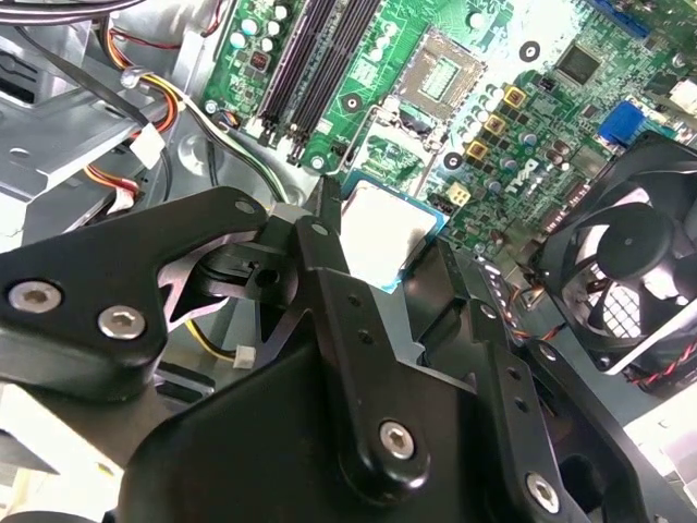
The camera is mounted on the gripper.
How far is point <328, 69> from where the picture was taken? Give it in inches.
I'd estimate 9.7 in.
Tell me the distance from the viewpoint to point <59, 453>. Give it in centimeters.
Close to 6.3 cm.
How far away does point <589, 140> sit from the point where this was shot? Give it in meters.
Looks like 0.271 m.
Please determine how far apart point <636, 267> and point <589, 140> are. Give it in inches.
Estimated: 4.5 in.
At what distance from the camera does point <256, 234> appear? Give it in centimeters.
I'd estimate 10.8 cm.
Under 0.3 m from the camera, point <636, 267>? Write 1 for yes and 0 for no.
1
